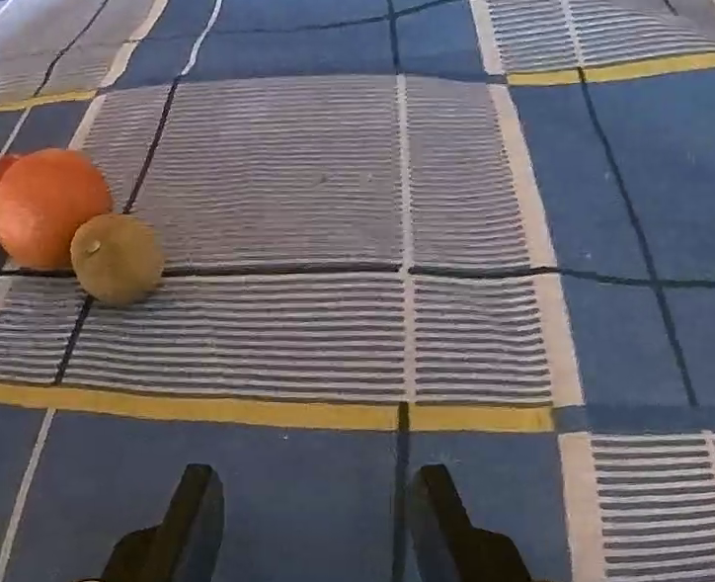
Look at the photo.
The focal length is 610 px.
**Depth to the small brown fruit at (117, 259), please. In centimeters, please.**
15.6

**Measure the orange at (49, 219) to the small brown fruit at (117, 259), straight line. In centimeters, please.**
2.7

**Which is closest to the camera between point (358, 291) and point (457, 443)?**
point (457, 443)

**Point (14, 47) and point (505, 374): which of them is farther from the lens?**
point (14, 47)

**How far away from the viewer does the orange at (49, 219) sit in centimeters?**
16.0

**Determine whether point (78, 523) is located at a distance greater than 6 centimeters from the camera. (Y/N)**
Y.

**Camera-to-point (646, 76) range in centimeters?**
21.8

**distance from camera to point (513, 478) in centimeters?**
13.0

